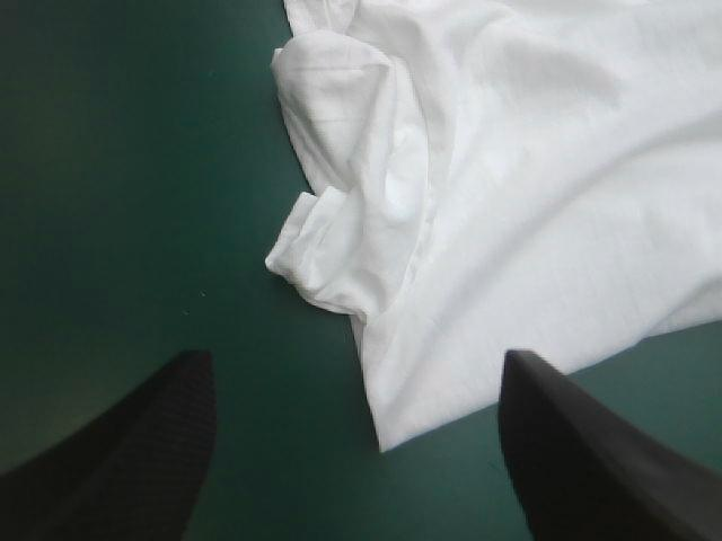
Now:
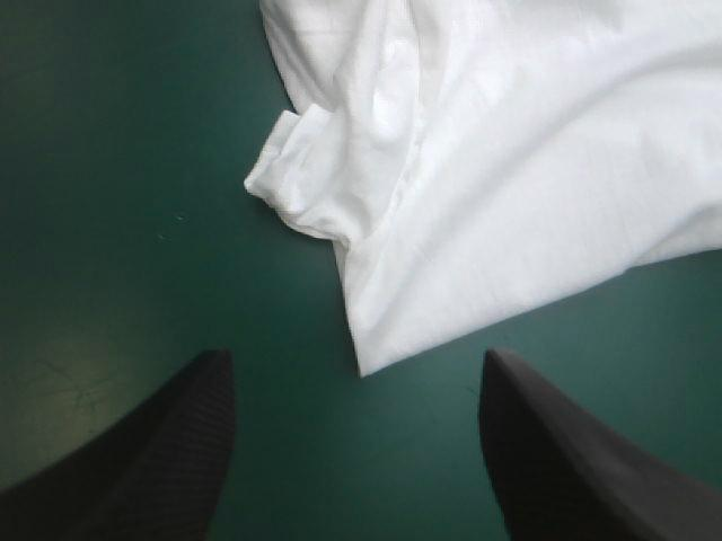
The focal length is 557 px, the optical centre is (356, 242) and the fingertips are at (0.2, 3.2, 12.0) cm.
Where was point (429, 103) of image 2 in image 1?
[438, 183]
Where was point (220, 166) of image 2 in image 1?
[240, 244]
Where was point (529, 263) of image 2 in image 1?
[543, 335]
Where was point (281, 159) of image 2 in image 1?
[300, 238]
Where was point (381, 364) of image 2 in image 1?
[401, 439]
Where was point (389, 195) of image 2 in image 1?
[403, 271]
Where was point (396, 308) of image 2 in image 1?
[413, 382]
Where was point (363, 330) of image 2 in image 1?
[382, 405]
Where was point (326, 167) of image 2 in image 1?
[343, 245]
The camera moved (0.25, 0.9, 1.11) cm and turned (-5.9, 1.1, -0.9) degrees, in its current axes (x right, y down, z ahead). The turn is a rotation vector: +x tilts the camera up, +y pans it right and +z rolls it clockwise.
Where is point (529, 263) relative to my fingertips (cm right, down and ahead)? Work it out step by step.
Same point in image 1: (543, 335)
Lens distortion: small
With the camera's turn undone = (543, 335) rotated by (5.9, -1.1, 0.9) degrees = (528, 279)
Shift in y = 279 - 263 = 16 px
Pixels from centre = 279 - 242 = 37 px
Depth = (focal length · move down - pixels from centre · move ahead) / shift = (557 · 0.9 - 37 · 1.11) / 16 = (501.3 - 41.07) / 16 = 460.23 / 16 = 28.8 cm
Right of the camera = (x - centre x) · depth / focal length = (529 - 356) · 28.8 / 557 = 8.9 cm
Down from the camera = (y - centre y) · depth / focal length = (263 - 242) · 28.8 / 557 = 1.1 cm
Offset = (right, down, depth) - fingertips = (8.9, 1.1, 28.8) - (0.2, 3.2, 12.0) = (8.7, -2.1, 16.8) cm
Would the fingertips close on that exact spot? no
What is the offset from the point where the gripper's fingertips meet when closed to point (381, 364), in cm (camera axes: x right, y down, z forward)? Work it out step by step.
Same point in image 1: (401, 439)
Lens distortion: small, but there's too little parallax to triangulate reliably
Depth ≈ 28.4 cm
Right of the camera = (x - centre x) · depth / focal length = (381 - 356) · 28.4 / 557 = 1.3 cm
Down from the camera = (y - centre y) · depth / focal length = (364 - 242) · 28.4 / 557 = 6.2 cm
Offset = (right, down, depth) - fingertips = (1.3, 6.2, 28.4) - (0.2, 3.2, 12.0) = (1.1, 3.0, 16.4) cm
Would the fingertips close on that exact spot? no
